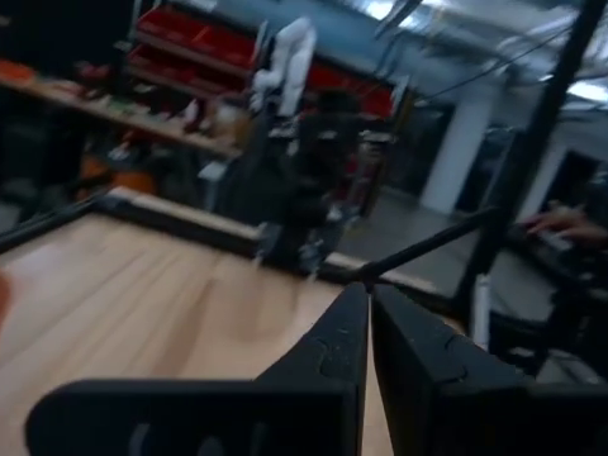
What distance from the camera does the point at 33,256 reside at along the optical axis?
0.57 metres

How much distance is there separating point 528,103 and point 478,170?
0.96m

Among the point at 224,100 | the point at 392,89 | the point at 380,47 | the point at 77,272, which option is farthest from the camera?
the point at 380,47

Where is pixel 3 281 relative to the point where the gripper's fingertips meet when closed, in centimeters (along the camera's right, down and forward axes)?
(-23.6, 1.9, 20.4)

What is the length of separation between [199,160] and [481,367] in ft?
9.42

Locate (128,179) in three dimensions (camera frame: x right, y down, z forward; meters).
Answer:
(-1.137, -0.317, 2.763)

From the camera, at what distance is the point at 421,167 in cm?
486.7

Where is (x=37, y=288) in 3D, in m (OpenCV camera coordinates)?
(-0.315, 0.072, 0.507)

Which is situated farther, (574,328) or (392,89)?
(392,89)

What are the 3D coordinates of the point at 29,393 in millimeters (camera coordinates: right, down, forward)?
(-232, 140, 362)

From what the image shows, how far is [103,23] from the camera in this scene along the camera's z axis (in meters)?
3.48

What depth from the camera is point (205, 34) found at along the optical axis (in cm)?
367.1

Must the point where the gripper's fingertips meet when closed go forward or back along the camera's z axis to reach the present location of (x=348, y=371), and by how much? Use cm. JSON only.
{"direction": "back", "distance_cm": 4.7}

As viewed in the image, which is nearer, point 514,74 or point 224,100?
point 224,100

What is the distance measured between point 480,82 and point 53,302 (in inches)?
198.48

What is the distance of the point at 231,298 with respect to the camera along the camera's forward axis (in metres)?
0.62

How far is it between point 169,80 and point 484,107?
3.42 metres

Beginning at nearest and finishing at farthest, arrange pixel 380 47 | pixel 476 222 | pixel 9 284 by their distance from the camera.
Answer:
1. pixel 9 284
2. pixel 476 222
3. pixel 380 47

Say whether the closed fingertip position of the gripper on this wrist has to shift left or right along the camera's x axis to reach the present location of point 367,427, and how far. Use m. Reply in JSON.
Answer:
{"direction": "right", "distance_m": 0.051}

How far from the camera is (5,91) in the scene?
273.0cm

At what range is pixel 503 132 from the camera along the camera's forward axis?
464.6 cm

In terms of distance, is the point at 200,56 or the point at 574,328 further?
the point at 200,56

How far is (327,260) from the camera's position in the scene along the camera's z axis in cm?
84.0

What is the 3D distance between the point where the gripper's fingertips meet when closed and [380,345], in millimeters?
18

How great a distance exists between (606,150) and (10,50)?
19.193 ft

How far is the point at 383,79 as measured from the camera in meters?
3.76

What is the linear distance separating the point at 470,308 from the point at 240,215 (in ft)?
5.63
